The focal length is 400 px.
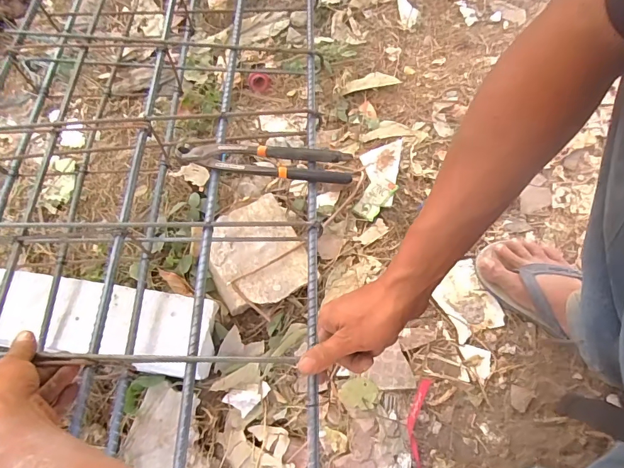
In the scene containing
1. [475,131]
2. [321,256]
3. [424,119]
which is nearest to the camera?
[475,131]

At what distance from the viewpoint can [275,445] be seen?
1.731ft

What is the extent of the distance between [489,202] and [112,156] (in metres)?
0.651

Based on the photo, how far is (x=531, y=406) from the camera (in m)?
0.528

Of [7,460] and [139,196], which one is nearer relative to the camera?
[7,460]

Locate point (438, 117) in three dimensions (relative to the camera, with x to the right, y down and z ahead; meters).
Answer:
(0.232, -0.213, 0.737)

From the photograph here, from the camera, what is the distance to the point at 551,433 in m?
0.516

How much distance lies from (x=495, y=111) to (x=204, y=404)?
484 millimetres

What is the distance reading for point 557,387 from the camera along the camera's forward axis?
538mm

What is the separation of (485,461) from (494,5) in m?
0.872

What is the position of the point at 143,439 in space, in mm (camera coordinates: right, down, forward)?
(-213, 259, 505)

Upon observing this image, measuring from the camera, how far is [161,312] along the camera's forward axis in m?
0.540

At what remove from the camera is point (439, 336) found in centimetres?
58.8

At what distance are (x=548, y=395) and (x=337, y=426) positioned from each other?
0.282 meters

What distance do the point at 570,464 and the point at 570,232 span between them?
13.07 inches

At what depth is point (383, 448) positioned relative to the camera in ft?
1.714

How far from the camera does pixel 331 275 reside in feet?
2.040

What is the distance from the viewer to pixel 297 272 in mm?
601

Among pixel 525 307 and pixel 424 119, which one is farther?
pixel 424 119

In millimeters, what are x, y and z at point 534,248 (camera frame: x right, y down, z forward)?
(331, 21, 597)

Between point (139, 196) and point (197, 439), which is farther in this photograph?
point (139, 196)

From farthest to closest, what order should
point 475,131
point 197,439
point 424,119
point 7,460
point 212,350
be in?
point 424,119 → point 212,350 → point 197,439 → point 475,131 → point 7,460

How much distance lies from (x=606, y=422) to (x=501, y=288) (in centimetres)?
29.3
